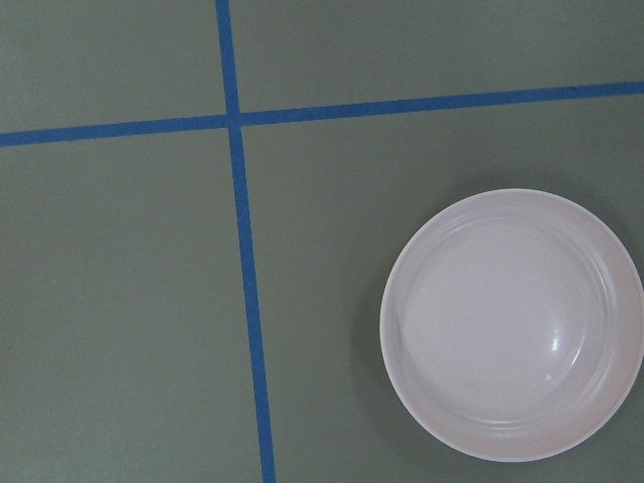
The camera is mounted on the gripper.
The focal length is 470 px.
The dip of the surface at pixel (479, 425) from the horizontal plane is 28°.
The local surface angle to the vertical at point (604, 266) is 63°.
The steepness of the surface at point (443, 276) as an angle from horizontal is 4°.
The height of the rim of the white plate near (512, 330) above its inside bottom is 0.02 m.
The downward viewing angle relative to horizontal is 87°.
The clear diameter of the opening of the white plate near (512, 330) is 0.19 m.
